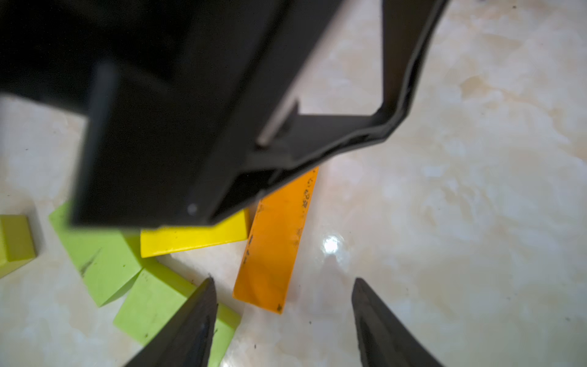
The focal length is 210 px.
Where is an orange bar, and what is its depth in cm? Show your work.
Position in the image: (261, 284)
Endpoints: (251, 227), (299, 240)
Span in pixels = sqrt((299 - 251)**2 + (240 - 227)**2) = 50 px
Real span ~ 2.8 cm
Distance from the camera = focal length * real span / span in pixels = 210 * 2.8 / 50 = 11.8 cm
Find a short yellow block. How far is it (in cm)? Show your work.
Position in the image: (168, 240)
Endpoints: (140, 245), (249, 223)
Span in pixels = sqrt((249 - 140)**2 + (245 - 223)**2) = 111 px
Real span ~ 6.3 cm
Distance from the camera = focal length * real span / span in pixels = 210 * 6.3 / 111 = 11.9 cm
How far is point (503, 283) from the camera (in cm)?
12.1
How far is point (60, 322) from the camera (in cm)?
12.3
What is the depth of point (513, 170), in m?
0.134
